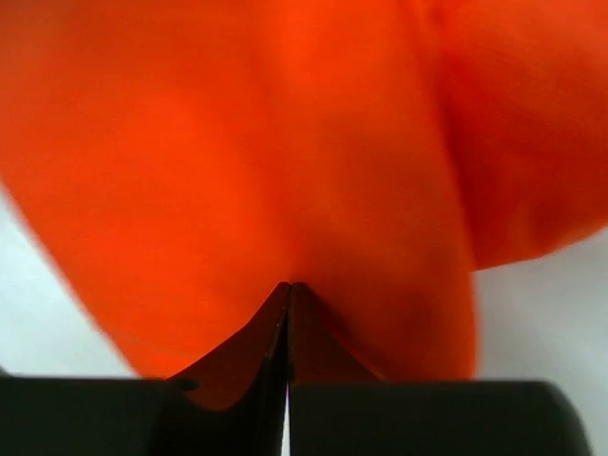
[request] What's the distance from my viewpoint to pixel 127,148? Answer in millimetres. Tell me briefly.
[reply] The depth of pixel 127,148 is 176 millimetres.
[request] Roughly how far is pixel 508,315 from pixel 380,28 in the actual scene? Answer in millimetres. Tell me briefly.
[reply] Measured in 3D, the distance from pixel 508,315 to pixel 380,28 is 104 millimetres.
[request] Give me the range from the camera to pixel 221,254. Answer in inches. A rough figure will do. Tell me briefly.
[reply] The distance between the lens and pixel 221,254 is 7 inches.
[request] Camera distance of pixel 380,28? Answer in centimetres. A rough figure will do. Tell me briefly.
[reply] From the viewpoint of this photo, pixel 380,28 is 12 centimetres away.
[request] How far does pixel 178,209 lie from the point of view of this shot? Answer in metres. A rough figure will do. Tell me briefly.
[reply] The estimated depth of pixel 178,209 from the camera is 0.17 metres.
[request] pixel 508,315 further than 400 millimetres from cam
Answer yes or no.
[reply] no
